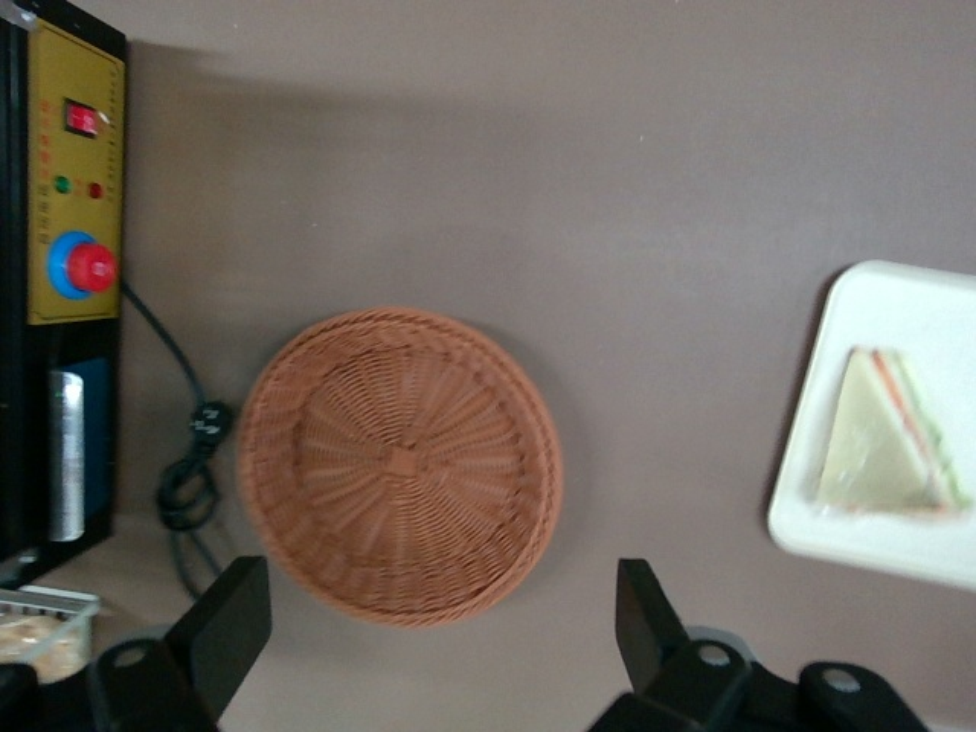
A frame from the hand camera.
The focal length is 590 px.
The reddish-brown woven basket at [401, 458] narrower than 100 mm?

No

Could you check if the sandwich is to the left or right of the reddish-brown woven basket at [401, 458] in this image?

Right

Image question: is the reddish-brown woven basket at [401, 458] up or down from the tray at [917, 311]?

Down

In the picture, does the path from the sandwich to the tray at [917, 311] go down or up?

Up

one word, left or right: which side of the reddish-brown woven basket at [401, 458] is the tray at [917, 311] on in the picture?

Right

